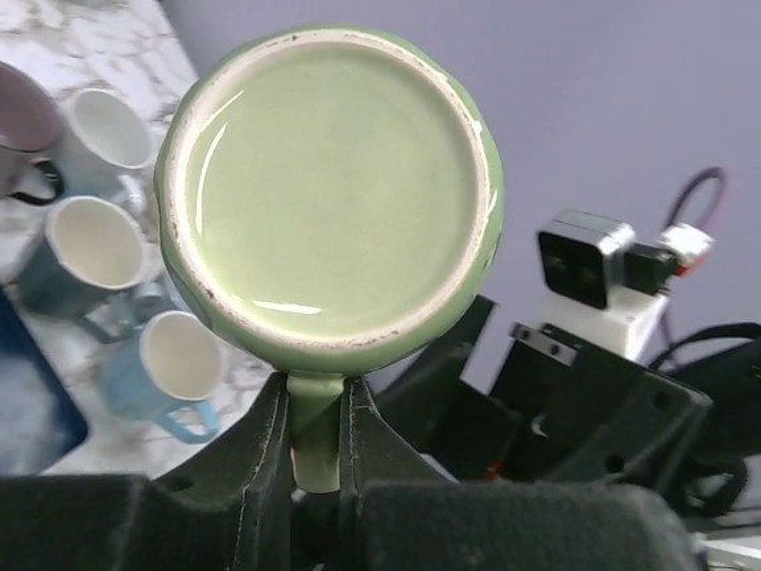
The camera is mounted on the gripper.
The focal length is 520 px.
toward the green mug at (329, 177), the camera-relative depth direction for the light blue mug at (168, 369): closer
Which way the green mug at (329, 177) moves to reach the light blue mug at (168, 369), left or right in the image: left.
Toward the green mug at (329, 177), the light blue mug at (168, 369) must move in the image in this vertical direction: up.
